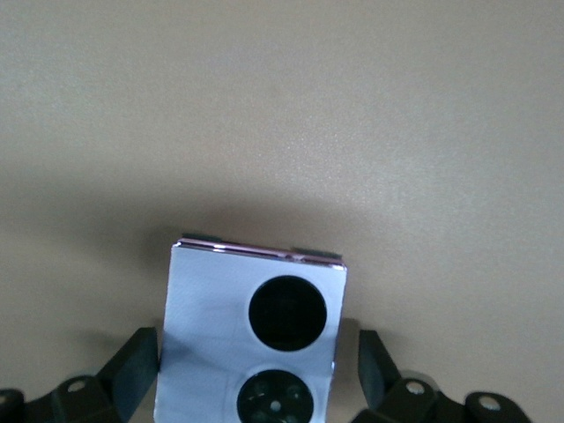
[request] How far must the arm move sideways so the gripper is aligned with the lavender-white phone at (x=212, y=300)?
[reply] Close to 0.019 metres to the left.
